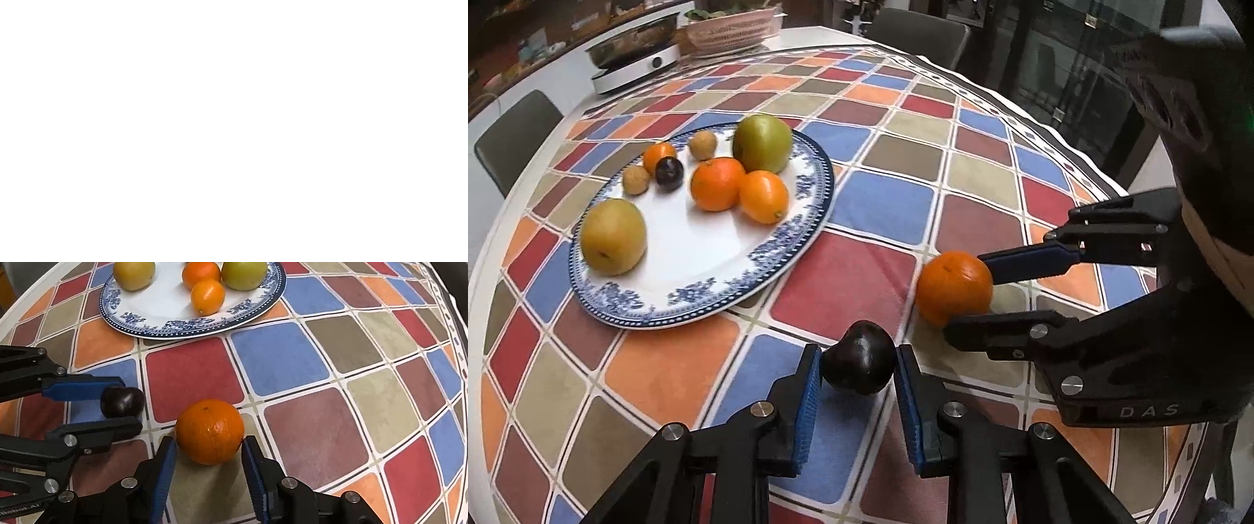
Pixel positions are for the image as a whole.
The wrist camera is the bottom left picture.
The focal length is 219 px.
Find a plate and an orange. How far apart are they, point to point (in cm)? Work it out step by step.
Plate: at (170, 333), depth ≈ 17.9 cm
Orange: at (210, 431), depth ≈ 11.1 cm
Gap in the image plane ≈ 7.6 cm
Depth gap = 17.9 - 11.1 = 6.8 cm
Straight-line distance = √(gap in the image plane² + depth gap²) = √(7.6² + 6.8²) = 10.2 cm
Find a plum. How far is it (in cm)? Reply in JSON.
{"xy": [121, 402], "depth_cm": 13.0}
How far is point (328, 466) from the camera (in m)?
0.127
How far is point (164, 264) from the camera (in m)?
0.263
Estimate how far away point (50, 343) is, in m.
0.214
